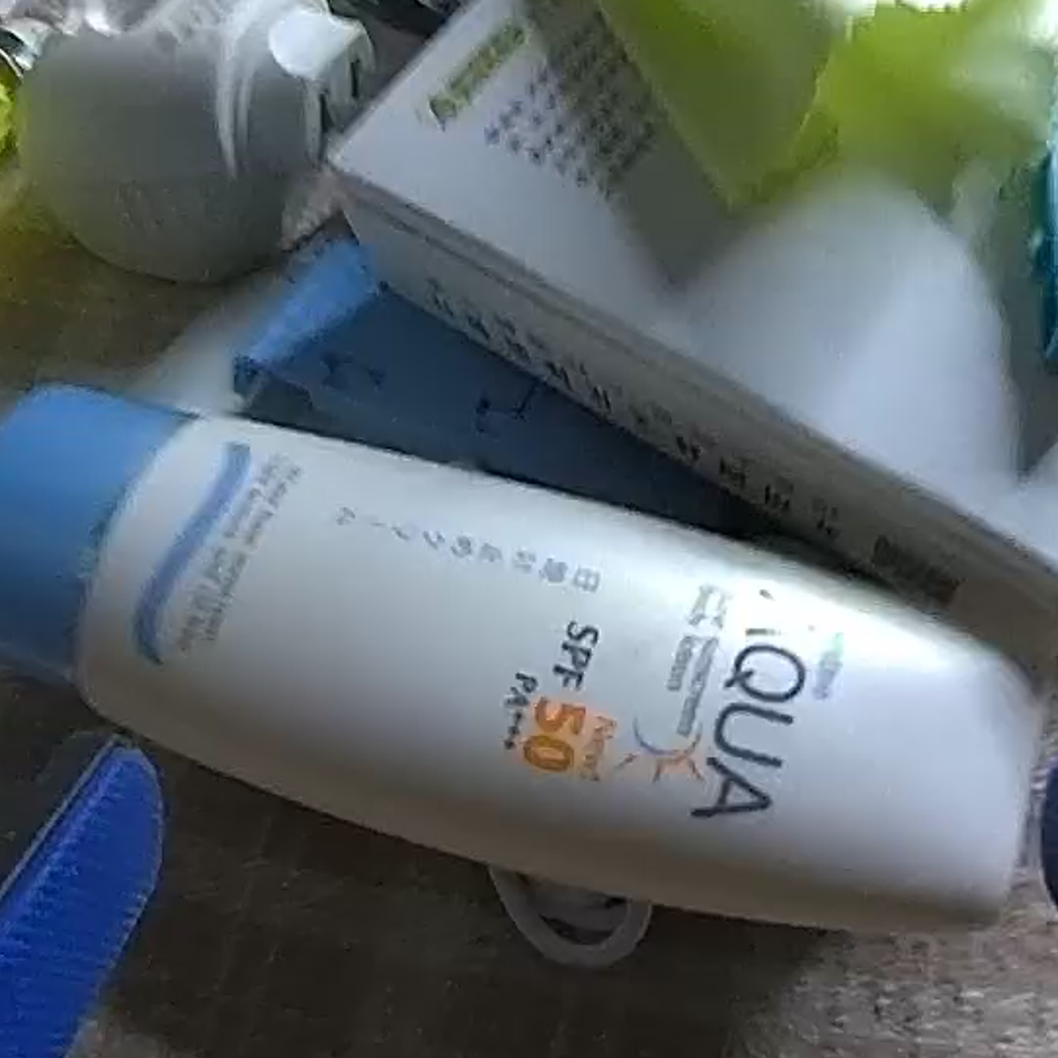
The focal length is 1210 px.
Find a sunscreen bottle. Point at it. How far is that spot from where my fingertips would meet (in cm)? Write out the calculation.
Where the fingertips would meet: pixel (610, 746), depth ≈ 12.9 cm
Sunscreen bottle: pixel (518, 654), depth ≈ 12.9 cm
Forward = object depth - fingertip depth = 12.9 - 12.9 = 0.0 cm
Right of the fingertips ≈ -1.0 cm
Down from the fingertips ≈ -1.0 cm
Total distance = √(forward² + right² + down²) = √(0.0² + (-1.0)² + (-1.0)²) = 1.4 cm
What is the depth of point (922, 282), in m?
0.134
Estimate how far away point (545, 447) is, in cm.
16.7
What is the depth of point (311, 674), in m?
0.131
